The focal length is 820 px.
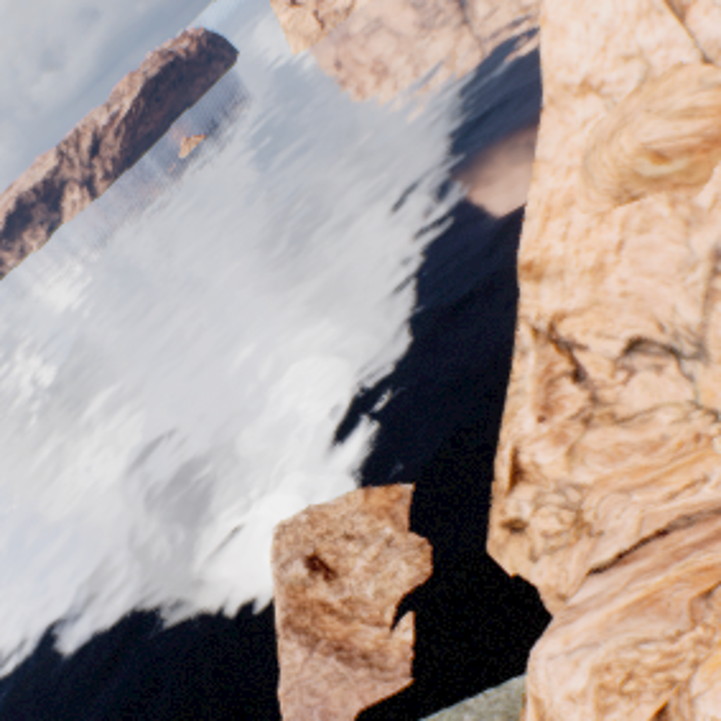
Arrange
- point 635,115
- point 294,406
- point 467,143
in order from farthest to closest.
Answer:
point 467,143
point 294,406
point 635,115

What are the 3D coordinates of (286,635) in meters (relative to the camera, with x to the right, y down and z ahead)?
(-3.53, 12.78, 36.87)

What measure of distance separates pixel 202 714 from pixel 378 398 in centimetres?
2185

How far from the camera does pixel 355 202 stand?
80426mm

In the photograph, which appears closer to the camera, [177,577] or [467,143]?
[177,577]

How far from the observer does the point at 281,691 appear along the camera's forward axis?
3557cm

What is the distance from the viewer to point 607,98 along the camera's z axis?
31.1 m

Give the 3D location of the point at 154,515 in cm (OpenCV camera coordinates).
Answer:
(-1520, 1146, 5729)

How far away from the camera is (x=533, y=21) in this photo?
287 ft

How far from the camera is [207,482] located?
56.3m

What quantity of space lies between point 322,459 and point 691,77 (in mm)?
29436

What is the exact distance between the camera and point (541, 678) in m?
24.4

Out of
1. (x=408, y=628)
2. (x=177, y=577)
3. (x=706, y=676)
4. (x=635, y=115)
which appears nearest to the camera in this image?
(x=706, y=676)

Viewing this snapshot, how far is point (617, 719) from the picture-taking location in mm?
21508

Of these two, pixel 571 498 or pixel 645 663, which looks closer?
pixel 645 663

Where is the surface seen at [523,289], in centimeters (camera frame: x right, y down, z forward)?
(644, -282, 3710)

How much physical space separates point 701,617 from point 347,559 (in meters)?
22.0

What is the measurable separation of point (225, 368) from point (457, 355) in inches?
1011

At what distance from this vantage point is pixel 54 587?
5794 cm

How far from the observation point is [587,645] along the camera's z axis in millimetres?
23314

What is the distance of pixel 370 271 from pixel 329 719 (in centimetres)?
3946

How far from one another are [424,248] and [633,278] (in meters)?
32.4
